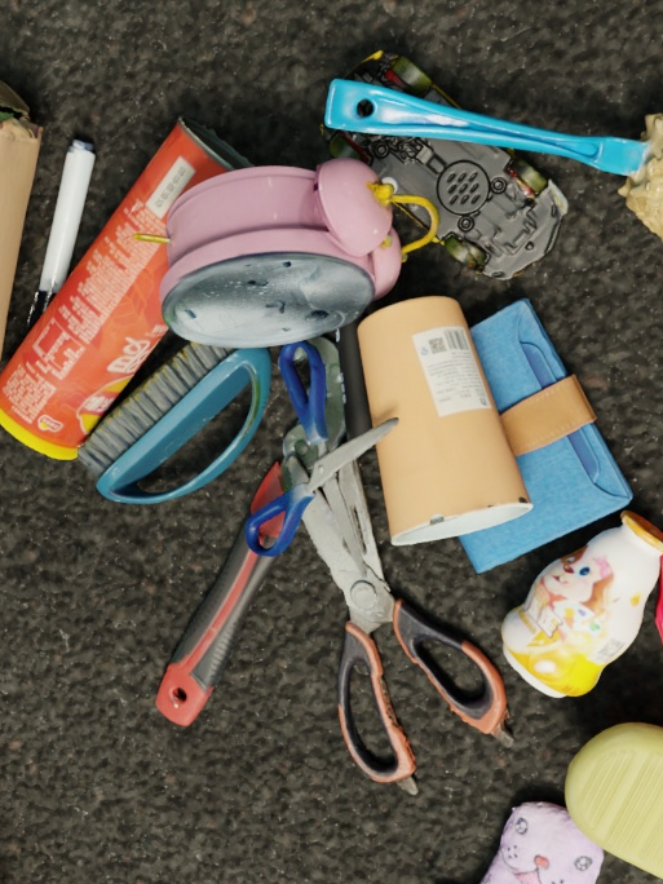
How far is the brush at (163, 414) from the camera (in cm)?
73.5
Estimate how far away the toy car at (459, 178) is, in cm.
67.5
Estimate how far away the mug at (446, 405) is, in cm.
64.5
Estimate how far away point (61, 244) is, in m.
0.759
